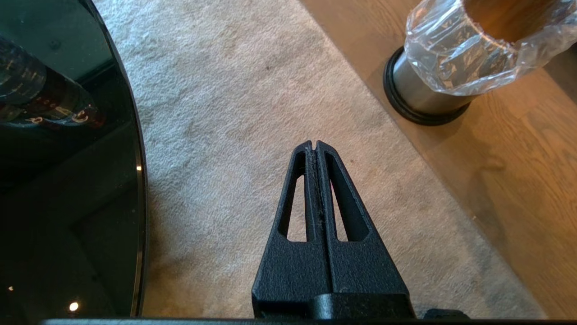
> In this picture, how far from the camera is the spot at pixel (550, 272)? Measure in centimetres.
~69.4 centimetres
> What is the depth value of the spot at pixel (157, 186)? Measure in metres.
~0.701 metres
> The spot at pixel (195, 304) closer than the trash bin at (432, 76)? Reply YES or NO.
NO
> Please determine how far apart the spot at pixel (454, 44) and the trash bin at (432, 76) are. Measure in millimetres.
~56 millimetres
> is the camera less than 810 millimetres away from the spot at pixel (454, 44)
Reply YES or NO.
YES
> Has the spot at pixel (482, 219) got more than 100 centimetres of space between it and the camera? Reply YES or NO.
NO
